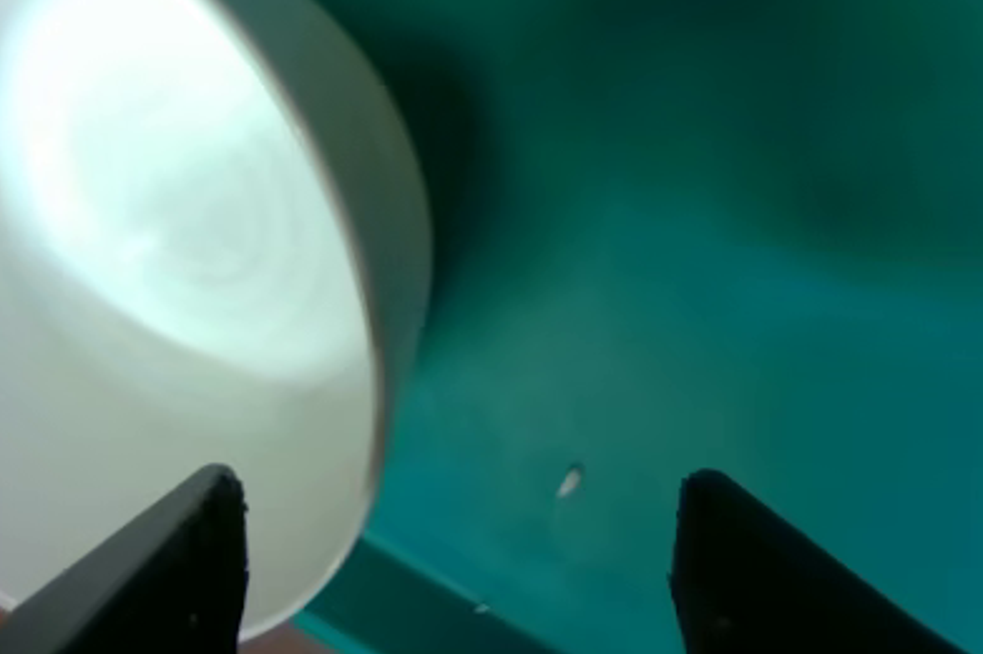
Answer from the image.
Q: what in-plane offset gets the end effector aligned with the teal tray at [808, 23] in the wrist cam view
Measure in centimetres.
A: 4.8 centimetres to the right and 4.8 centimetres up should do it.
